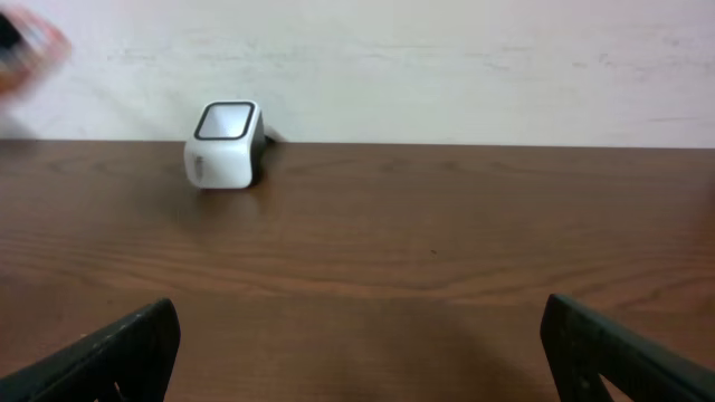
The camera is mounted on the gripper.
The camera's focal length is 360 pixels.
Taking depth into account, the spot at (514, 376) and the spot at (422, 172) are 31cm apart.
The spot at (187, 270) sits 36cm from the camera.
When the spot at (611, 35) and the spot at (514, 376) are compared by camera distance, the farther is the spot at (611, 35).
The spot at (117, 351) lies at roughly 7cm from the camera.
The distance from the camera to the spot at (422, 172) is 52cm.
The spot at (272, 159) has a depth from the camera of 57cm.
